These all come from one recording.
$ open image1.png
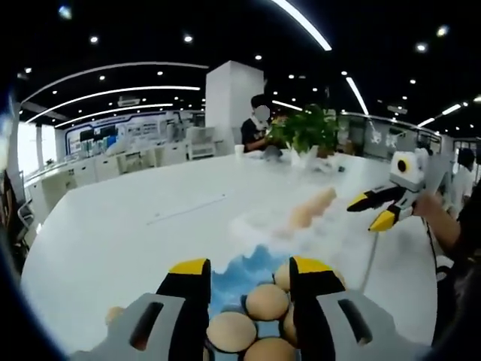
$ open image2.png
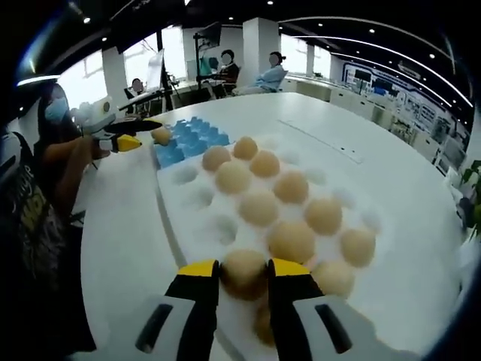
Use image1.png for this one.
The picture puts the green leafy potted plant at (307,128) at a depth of 65.8 cm.
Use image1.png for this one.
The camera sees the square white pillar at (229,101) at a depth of 300.0 cm.
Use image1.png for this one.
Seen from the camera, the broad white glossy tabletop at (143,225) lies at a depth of 30.1 cm.
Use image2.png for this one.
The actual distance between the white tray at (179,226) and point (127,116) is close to 30.7 cm.
